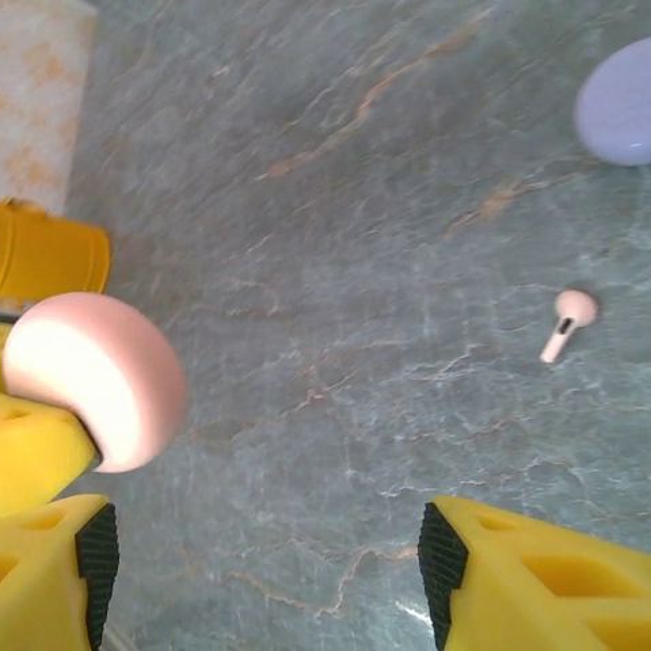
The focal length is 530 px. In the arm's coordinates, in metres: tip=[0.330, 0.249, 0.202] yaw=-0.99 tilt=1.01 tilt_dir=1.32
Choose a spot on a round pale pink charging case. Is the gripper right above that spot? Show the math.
Round pale pink charging case: pixel (86, 353)
Spot straight below the gripper: (596, 473)
Gap right in the image ≈ -0.043 m
Gap up in the image ≈ 0.033 m
Image right, in the arm's axes = (cos(yaw), sin(yaw)) = (cos(-0.99), sin(-0.99)) = (0.549, -0.836)
Image up, in the arm's axes = (-sin(yaw), cos(yaw)) = (0.836, 0.549)
Move = gap right · image right + gap up · image up = -0.043 · (0.549, -0.836) + 0.033 · (0.836, 0.549) = (0.004, 0.054) m
Goal = tip + move = (0.330, 0.249) + (0.004, 0.054) = (0.334, 0.303) m
Distance to move = √(0.004² + 0.054²) = 0.054 m
Lined up (within 0.02 m)? 0.054 ≥ 0.02, so no
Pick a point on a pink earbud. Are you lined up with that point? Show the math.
Pink earbud: pixel (577, 308)
Spot straight below the gripper: (596, 473)
Gap right in the image ≈ 0.005 m, after correcting for the viewing angle (in raw pixels, the point is left of the landing spot)
Gap up in the image ≈ 0.066 m
Image right, in the arm's axes = (cos(yaw), sin(yaw)) = (cos(-0.99), sin(-0.99)) = (0.549, -0.836)
Image up, in the arm's axes = (-sin(yaw), cos(yaw)) = (0.836, 0.549)
Move = gap right · image right + gap up · image up = 0.005 · (0.549, -0.836) + 0.066 · (0.836, 0.549) = (0.058, 0.032) m
Goal = tip + move = (0.330, 0.249) + (0.058, 0.032) = (0.388, 0.281) m
Distance to move = √(0.058² + 0.032²) = 0.066 m
Lined up (within 0.02 m)? 0.066 ≥ 0.02, so no
